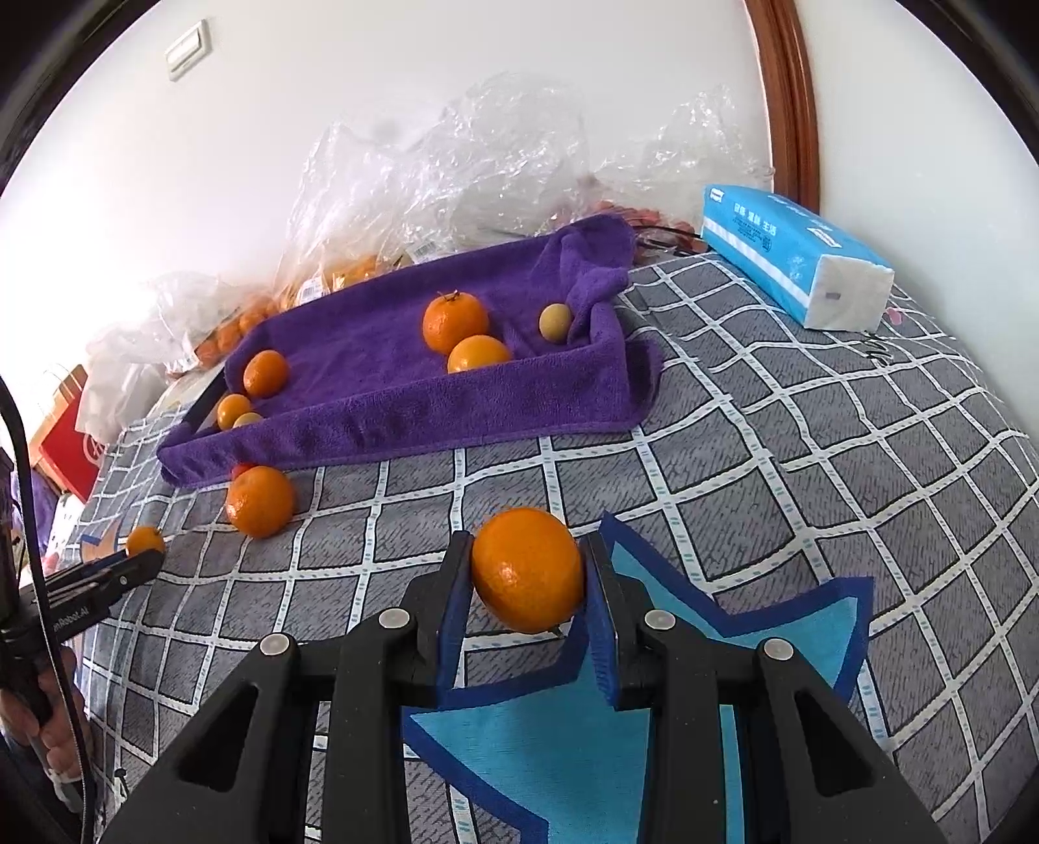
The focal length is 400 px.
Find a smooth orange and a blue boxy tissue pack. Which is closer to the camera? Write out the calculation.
Smooth orange: at (481, 350), depth ≈ 20.1 cm
Blue boxy tissue pack: at (831, 282), depth ≈ 17.4 cm
Comparison: 17.4 < 20.1
Answer: blue boxy tissue pack
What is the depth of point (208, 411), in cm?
26.1
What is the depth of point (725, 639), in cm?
10.2
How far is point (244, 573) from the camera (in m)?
0.16
